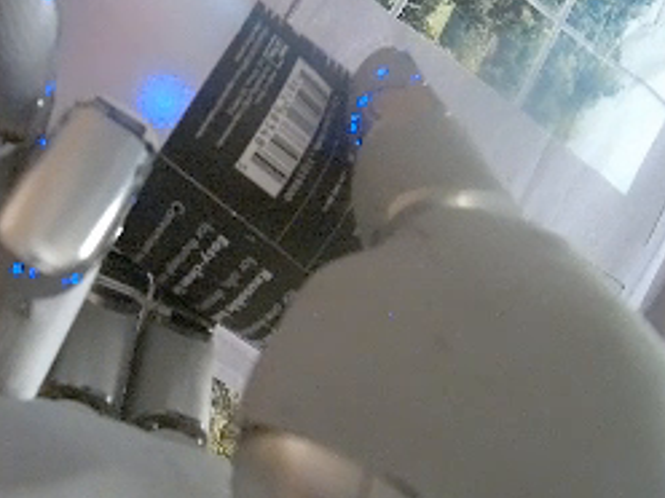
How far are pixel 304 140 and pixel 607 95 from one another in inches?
35.65

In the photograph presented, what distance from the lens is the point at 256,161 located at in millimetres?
114

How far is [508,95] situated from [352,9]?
0.233 meters

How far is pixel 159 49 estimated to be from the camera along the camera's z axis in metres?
0.111

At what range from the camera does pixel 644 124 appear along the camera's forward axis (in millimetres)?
955

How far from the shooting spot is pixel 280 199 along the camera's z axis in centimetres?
11.6

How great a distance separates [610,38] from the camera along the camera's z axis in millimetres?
939

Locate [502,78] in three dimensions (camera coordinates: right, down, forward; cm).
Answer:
(20.6, -20.5, 87.1)

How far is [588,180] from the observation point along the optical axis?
918 mm

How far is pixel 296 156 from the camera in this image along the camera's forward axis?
0.117 meters

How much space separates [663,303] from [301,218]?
94.6 cm

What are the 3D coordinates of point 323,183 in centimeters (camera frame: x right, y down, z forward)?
(-0.3, -1.2, 11.9)

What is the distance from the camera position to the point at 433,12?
32.88 inches

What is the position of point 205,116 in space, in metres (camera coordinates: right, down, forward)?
(-0.024, -0.023, 0.111)

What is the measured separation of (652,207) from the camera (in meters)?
0.955
